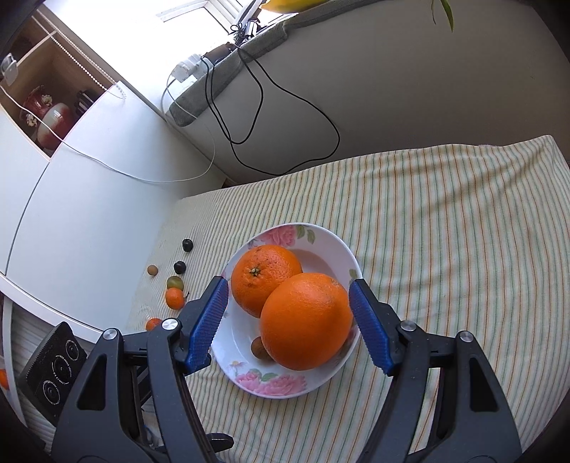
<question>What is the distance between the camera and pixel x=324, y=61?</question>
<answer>The depth is 0.307 m.</answer>
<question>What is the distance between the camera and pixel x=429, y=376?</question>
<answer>The depth is 0.111 m.</answer>
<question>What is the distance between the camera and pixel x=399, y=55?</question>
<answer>The depth is 0.247 m.</answer>
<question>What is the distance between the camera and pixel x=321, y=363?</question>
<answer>The depth is 0.126 m.</answer>
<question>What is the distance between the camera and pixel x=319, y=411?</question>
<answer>The depth is 0.140 m.</answer>
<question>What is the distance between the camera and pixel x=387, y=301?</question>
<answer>The depth is 0.168 m.</answer>
